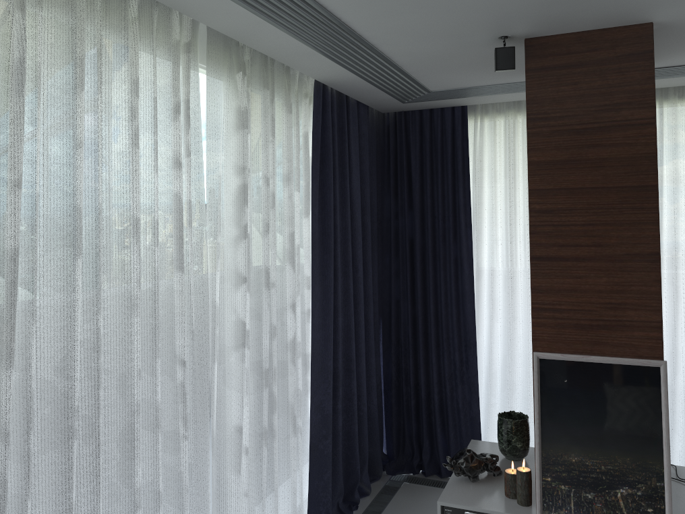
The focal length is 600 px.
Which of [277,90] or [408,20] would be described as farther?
[277,90]

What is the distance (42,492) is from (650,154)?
95.3 inches

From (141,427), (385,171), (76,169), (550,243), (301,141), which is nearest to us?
(76,169)

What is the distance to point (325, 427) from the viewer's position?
11.2 ft

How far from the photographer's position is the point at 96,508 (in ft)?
6.25

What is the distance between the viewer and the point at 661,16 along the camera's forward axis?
2253 mm

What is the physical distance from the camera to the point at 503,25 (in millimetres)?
2336

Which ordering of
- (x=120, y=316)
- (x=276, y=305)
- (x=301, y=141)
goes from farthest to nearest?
1. (x=301, y=141)
2. (x=276, y=305)
3. (x=120, y=316)

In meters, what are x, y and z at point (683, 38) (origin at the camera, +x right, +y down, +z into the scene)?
(1.50, -0.96, 2.55)

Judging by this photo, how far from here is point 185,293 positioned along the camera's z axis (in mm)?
2294

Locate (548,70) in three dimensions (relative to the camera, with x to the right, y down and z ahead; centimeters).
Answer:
(88, -79, 248)

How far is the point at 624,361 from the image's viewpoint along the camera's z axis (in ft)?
7.98

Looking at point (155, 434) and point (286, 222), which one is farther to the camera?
point (286, 222)

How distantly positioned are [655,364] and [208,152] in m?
1.97

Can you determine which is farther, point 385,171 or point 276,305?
point 385,171

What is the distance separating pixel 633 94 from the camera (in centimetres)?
236

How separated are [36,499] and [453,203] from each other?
304 cm

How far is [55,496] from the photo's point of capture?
1.77 m

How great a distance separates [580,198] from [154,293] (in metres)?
1.73

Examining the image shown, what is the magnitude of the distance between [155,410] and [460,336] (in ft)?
8.17

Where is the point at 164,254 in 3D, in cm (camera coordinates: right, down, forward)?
(-65, -1, 219)

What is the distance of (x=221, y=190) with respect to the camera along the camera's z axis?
2562 millimetres

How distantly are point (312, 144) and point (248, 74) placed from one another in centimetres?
68
